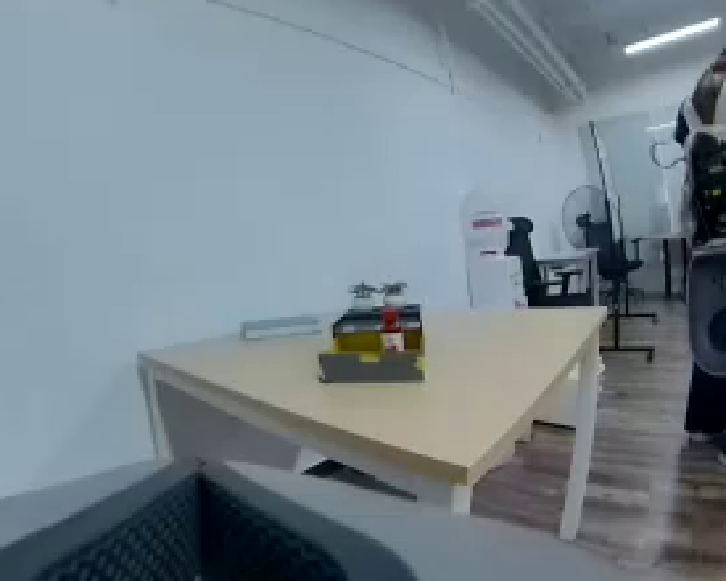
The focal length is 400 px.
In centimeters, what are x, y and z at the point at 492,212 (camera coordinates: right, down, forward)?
(92.5, -52.8, 294.0)

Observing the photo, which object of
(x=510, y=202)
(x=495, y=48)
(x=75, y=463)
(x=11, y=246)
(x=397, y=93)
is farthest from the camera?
(x=495, y=48)

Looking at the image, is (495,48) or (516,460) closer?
(516,460)

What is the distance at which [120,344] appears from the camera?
1076 mm

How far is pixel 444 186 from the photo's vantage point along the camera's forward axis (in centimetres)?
285.5

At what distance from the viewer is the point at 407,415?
2.028ft

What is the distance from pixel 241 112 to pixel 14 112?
35.49 inches

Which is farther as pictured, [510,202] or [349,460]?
[510,202]

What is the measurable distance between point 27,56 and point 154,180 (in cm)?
61.2

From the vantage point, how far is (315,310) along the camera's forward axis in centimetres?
177.5

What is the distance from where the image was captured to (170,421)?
1212 mm

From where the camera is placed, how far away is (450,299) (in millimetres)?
2793

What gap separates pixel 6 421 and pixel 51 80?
3.600 feet

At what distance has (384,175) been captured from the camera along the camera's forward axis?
2265 mm

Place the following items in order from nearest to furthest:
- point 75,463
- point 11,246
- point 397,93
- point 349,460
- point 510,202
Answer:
1. point 349,460
2. point 11,246
3. point 75,463
4. point 397,93
5. point 510,202

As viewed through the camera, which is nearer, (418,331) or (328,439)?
(328,439)

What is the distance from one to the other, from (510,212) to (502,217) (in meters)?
1.06

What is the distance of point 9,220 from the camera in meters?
0.80

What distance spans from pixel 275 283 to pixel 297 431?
1011 mm

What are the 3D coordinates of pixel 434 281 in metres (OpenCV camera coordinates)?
(0.446, -0.055, 2.637)

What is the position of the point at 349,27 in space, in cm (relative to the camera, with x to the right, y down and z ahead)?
(2.3, -155.4, 217.8)

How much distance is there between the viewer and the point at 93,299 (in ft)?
3.31

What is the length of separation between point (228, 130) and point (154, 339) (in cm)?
87.1
